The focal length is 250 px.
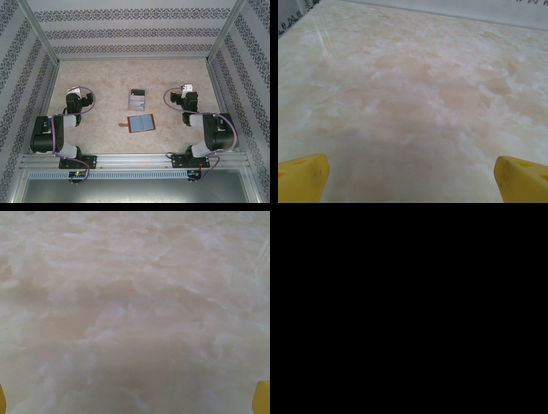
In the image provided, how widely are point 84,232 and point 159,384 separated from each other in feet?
0.654

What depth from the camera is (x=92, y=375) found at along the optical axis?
0.611ft

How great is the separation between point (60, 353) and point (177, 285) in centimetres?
12.8

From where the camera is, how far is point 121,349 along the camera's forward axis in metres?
0.202

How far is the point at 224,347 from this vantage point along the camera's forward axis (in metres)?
0.210

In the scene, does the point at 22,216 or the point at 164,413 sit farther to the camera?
the point at 22,216

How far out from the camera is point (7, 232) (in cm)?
28.6

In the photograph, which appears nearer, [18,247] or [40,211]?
[18,247]

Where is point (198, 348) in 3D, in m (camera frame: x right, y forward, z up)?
(0.051, 0.208, -0.028)

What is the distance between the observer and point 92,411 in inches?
6.73

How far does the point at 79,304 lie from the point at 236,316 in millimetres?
142

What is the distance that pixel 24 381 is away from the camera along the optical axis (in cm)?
18.0

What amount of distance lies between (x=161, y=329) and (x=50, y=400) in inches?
4.00

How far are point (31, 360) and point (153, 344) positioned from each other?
0.095 metres

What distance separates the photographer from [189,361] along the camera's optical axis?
7.85 inches

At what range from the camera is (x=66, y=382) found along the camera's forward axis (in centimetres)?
18.1

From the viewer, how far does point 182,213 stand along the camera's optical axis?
1.105ft

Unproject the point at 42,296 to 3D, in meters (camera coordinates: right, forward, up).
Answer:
(-0.085, 0.230, 0.015)

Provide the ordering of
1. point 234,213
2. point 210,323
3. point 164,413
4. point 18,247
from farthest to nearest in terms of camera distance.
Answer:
point 234,213, point 18,247, point 210,323, point 164,413

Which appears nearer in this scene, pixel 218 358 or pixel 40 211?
pixel 218 358

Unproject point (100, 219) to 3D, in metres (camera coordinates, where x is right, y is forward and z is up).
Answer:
(-0.044, 0.316, 0.119)

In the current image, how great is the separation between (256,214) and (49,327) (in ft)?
1.047

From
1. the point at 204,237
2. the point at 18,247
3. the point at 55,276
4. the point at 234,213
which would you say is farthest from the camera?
the point at 234,213
